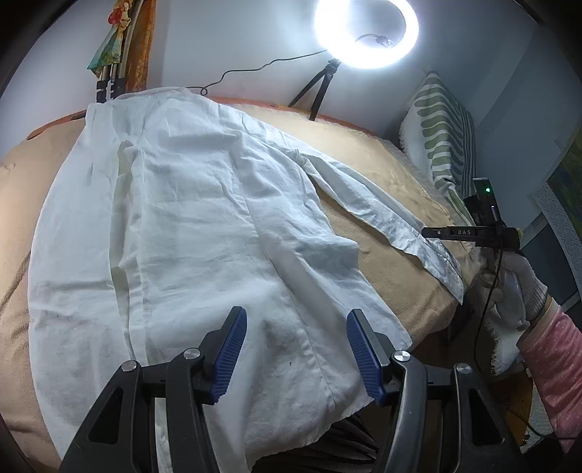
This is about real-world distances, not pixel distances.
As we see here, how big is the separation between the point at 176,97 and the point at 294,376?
19.10 inches

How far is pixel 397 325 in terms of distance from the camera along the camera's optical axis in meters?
0.208

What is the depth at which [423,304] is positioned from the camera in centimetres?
25.0

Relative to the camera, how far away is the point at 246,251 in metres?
0.199

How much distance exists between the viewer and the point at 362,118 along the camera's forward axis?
2.309 ft

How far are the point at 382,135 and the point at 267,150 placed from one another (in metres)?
0.766

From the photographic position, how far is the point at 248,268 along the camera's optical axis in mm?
190

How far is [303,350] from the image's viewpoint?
0.164 meters

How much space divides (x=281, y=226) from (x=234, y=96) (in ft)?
1.633

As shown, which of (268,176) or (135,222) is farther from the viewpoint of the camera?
(268,176)

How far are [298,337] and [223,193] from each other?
166mm

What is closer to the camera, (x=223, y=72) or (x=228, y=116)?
(x=228, y=116)

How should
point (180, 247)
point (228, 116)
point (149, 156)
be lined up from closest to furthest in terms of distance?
point (180, 247), point (149, 156), point (228, 116)

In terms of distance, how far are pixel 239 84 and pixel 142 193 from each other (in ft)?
1.544

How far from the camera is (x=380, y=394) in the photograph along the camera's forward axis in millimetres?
64

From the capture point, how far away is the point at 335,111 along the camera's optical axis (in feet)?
2.120

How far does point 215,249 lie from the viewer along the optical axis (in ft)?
0.618

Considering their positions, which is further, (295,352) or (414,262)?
(414,262)

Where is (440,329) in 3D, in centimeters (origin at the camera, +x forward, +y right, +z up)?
(27.3, 23.1, -12.0)

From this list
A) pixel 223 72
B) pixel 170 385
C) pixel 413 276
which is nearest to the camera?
pixel 170 385

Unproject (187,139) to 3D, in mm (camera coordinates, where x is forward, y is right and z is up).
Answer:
(260, -148, 158)

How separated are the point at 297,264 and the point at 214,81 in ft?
1.753

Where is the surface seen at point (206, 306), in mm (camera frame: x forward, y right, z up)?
(152, -63, -40)
